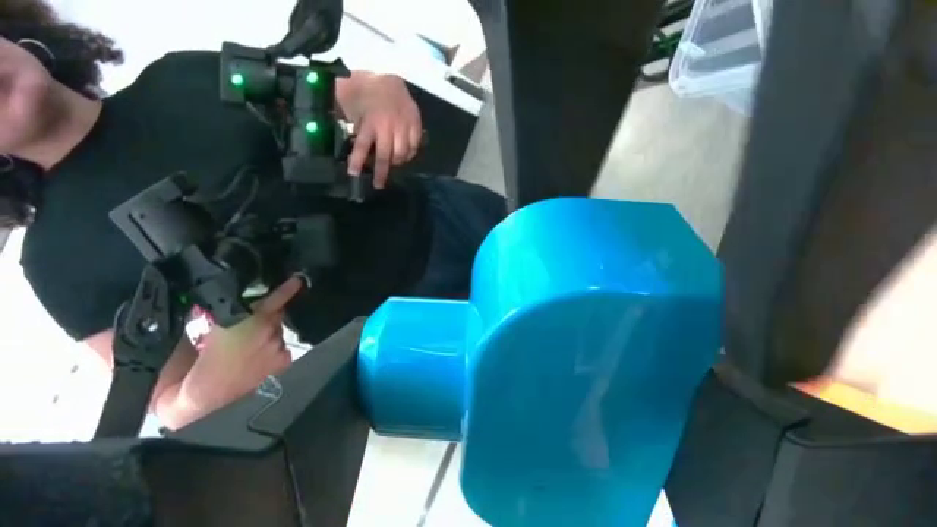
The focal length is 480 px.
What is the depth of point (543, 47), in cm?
10.0
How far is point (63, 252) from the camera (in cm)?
55.6
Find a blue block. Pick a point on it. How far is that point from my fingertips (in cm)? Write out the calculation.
Where the fingertips would meet: at (512, 341), depth ≈ 10.9 cm
Blue block: at (545, 372), depth ≈ 7.0 cm
Forward = object depth - fingertip depth = 7.0 - 10.9 = -3.9 cm
Right of the fingertips ≈ 0.1 cm
Down from the fingertips ≈ -0.2 cm
Total distance = √(forward² + right² + down²) = √((-3.9)² + 0.1² + (-0.2)²) = 3.9 cm
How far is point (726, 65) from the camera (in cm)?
42.1
